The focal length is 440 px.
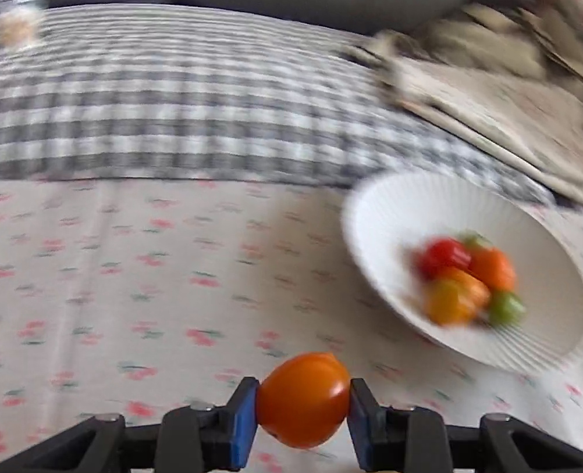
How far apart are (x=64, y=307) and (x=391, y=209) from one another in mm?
259

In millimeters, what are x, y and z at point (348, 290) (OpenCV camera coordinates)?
(41, 39, 311)

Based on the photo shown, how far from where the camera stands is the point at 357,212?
1.054 ft

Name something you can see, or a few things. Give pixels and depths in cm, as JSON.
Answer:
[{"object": "orange tomato", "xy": [304, 399], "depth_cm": 13.0}, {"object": "white ribbed bowl", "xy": [536, 342], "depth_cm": 27.2}]

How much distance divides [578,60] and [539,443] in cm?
78.2

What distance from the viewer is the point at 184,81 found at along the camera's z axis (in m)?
0.400

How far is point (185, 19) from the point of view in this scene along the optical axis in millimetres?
651

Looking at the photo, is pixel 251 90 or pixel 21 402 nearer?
pixel 21 402

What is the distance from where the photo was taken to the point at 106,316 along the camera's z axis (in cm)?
25.9

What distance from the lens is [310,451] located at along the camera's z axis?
0.701 ft

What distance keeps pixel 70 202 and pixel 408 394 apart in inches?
12.03

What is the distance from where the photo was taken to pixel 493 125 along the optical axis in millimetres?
455

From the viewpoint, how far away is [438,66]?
60.0cm

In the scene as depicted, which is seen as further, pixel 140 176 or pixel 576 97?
pixel 576 97

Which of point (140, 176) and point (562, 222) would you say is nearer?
point (140, 176)

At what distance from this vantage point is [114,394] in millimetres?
220

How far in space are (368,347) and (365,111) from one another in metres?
0.267

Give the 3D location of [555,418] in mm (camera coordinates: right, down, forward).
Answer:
(189, 125, 247)
